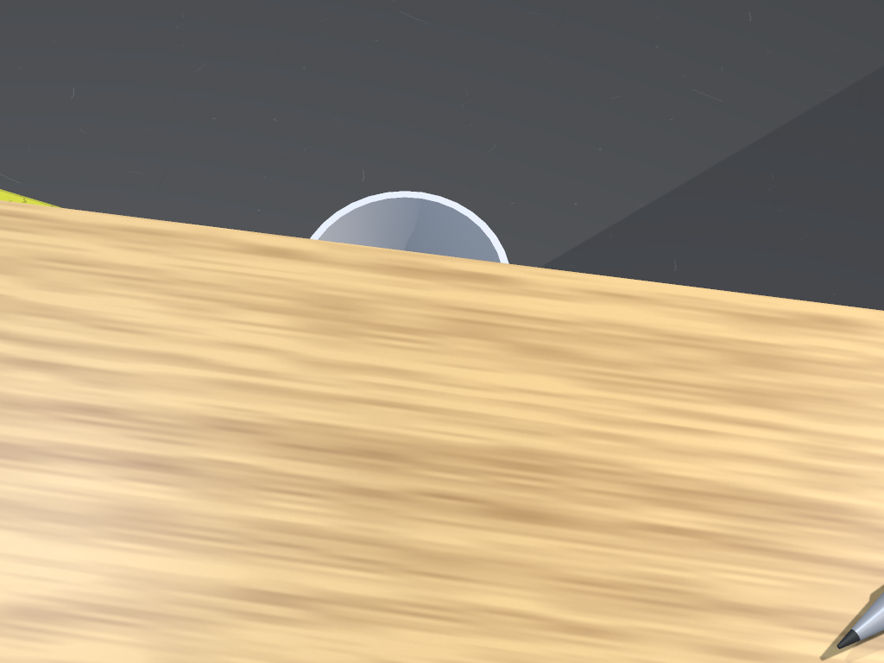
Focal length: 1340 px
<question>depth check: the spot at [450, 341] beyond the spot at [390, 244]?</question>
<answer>No.</answer>
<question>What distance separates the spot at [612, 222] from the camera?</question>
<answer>139 cm.</answer>
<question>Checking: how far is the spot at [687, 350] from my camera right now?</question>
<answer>34 cm.</answer>
